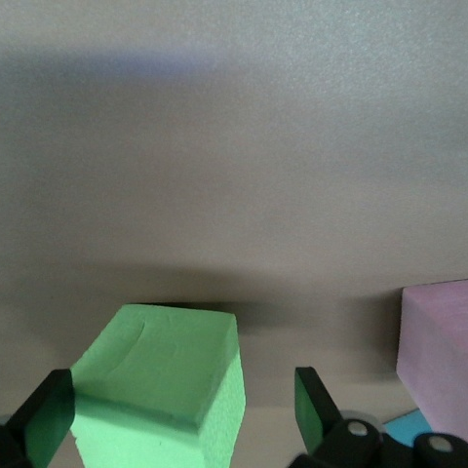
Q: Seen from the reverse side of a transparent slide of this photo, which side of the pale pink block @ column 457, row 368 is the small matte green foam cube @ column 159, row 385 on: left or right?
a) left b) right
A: b) right
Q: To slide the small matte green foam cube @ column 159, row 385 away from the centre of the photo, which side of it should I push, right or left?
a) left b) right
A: b) right
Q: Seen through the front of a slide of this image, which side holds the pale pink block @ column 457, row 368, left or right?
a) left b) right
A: b) right
